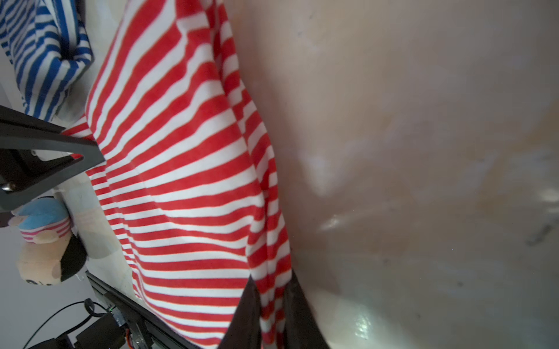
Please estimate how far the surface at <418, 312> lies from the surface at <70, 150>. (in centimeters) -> 23.3 centimeters
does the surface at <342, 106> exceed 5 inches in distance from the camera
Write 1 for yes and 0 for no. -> 0
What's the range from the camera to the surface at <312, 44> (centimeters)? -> 6.5 centimeters
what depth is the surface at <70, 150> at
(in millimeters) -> 151 millimeters
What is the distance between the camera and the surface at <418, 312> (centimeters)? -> 7.3 centimeters
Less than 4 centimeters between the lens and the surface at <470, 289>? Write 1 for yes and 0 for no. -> 0
